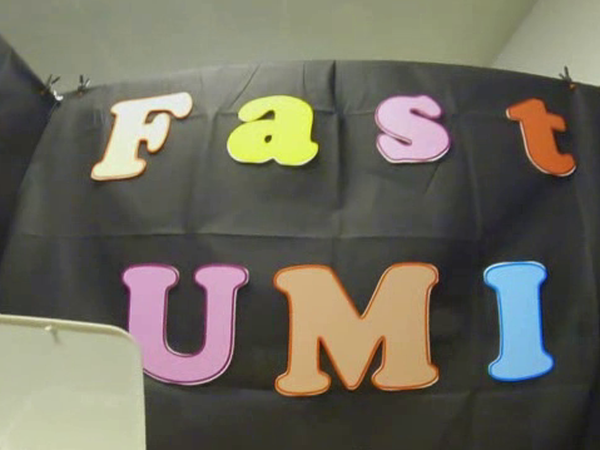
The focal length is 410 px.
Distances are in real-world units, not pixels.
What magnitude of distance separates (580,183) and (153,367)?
1.186m

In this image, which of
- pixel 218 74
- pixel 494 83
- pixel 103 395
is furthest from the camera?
pixel 218 74

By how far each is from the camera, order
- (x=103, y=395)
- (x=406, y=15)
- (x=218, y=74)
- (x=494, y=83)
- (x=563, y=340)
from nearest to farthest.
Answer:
1. (x=103, y=395)
2. (x=563, y=340)
3. (x=494, y=83)
4. (x=218, y=74)
5. (x=406, y=15)

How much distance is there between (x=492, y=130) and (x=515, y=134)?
0.065m

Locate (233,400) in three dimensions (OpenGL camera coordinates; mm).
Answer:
(-141, -432, -777)

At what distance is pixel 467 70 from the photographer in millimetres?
1011

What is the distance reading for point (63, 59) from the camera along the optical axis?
2.027 m

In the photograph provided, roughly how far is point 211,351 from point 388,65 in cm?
99.0

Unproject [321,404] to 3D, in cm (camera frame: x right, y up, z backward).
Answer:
(5.1, -42.8, -76.1)

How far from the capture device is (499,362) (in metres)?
0.736

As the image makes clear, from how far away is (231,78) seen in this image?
1113 millimetres

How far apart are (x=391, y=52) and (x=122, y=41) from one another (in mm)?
1588

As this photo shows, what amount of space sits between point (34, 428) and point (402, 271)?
0.754 metres

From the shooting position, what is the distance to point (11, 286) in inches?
34.09

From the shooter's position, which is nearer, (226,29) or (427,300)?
(427,300)

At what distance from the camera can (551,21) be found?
137.0 centimetres

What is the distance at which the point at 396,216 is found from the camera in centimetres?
89.5

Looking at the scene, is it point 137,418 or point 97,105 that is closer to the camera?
point 137,418

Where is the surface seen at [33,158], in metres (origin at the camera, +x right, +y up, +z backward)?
(-0.826, 0.263, -1.032)

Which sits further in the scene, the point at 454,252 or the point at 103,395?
the point at 454,252

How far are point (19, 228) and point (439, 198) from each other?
1.130m

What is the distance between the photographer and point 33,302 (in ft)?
2.807

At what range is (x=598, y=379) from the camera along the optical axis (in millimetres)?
674
